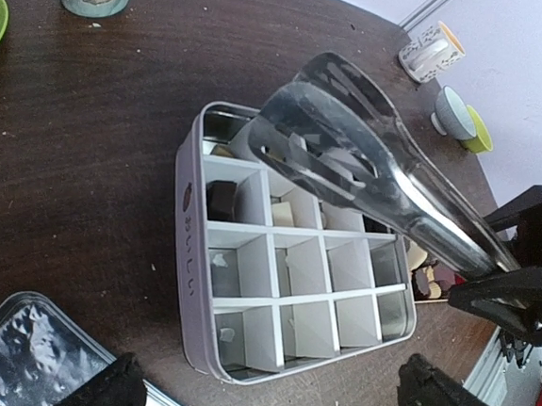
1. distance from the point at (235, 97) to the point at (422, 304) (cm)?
31.5 cm
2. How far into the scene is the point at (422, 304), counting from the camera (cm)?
33.8 cm
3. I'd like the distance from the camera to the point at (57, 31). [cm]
21.9 cm
